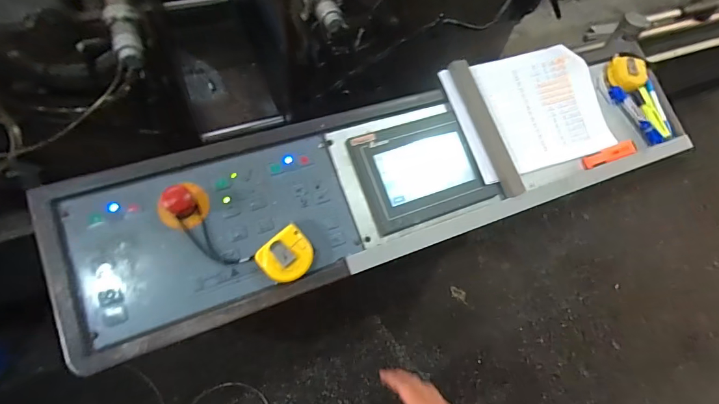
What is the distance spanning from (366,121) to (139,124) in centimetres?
49.7

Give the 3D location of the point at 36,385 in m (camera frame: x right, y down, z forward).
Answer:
(-0.938, 0.532, 1.107)

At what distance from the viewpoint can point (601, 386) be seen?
140.3 cm

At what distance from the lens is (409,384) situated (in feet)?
1.75

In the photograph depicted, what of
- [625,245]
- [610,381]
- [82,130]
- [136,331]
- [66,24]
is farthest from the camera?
[625,245]

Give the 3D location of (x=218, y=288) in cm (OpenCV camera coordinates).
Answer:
(-19.0, 11.6, 51.3)

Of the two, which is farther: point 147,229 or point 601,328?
point 601,328

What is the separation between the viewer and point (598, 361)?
1453mm

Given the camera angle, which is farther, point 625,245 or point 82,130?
point 625,245

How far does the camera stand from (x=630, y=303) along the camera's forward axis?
1585 mm

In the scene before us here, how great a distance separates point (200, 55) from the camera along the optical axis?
134.9 centimetres

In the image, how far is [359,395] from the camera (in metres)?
1.32

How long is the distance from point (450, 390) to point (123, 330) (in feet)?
3.91

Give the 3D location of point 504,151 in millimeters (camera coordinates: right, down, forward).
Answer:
(243, -86, 641)

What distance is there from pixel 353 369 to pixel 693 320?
1.42 meters

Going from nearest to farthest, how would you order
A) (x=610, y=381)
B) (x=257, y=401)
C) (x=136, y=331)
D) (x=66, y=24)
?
(x=136, y=331)
(x=66, y=24)
(x=257, y=401)
(x=610, y=381)

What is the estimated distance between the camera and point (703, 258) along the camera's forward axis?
5.559 ft

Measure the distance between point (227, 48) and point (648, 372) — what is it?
6.487 ft

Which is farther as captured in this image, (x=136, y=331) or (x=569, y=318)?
(x=569, y=318)

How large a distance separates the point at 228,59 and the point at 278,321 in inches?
38.27

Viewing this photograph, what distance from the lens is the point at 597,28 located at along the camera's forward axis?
1759 mm

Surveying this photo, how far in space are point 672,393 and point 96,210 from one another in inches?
74.05

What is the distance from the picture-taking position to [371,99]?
3.359 feet
